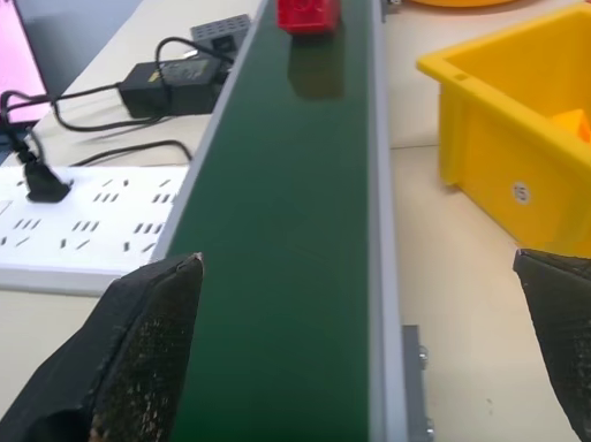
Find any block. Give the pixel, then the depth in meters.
(307, 1), 0.285 metres
